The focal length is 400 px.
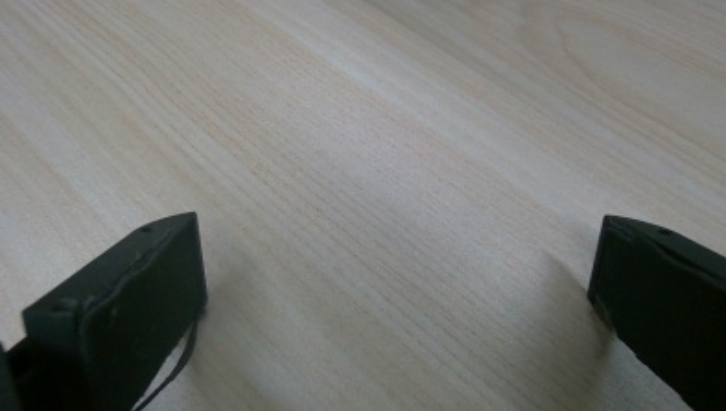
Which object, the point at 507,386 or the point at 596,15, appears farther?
the point at 596,15

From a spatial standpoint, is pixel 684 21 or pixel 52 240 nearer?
pixel 52 240

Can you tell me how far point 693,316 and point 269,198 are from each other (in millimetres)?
91

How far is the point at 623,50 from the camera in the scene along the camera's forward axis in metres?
0.14

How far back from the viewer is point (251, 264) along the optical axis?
100 millimetres

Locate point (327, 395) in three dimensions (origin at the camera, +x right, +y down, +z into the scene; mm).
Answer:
(-8, 41, 87)

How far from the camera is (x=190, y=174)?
112mm

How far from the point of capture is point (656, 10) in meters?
0.14

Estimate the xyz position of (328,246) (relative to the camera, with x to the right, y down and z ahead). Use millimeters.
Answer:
(-9, 10, 103)

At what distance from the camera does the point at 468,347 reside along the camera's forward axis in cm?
9.2

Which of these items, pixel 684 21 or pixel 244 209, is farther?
pixel 684 21

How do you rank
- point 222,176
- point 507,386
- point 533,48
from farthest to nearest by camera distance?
point 533,48
point 222,176
point 507,386

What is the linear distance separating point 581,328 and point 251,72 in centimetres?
11.9

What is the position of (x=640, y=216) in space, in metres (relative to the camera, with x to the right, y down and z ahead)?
(0.074, 0.003, 0.107)

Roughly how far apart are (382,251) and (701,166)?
9.6 centimetres

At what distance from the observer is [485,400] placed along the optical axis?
0.09 meters

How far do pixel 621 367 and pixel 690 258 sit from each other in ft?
0.13

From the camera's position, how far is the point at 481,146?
11.7cm

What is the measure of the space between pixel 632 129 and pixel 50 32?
194 mm

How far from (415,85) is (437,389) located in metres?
0.09

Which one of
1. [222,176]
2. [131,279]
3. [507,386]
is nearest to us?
[131,279]

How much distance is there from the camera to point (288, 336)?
0.304 ft

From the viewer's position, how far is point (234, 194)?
0.11m
